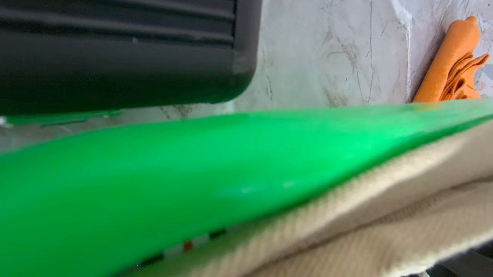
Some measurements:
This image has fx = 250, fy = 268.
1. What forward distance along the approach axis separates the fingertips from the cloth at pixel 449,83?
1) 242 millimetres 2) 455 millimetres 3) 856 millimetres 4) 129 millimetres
1
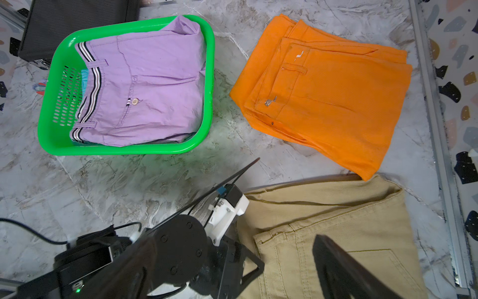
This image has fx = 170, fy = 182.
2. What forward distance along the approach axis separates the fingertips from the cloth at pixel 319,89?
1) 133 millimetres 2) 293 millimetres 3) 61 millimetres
2
